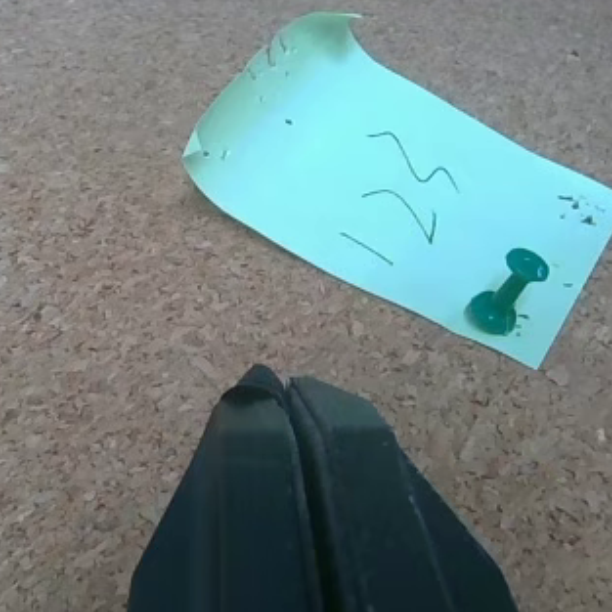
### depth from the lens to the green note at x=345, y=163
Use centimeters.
14.7

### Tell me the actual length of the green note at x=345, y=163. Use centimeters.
7.1

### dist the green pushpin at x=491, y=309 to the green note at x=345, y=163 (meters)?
0.042

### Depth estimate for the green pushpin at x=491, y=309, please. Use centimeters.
12.4

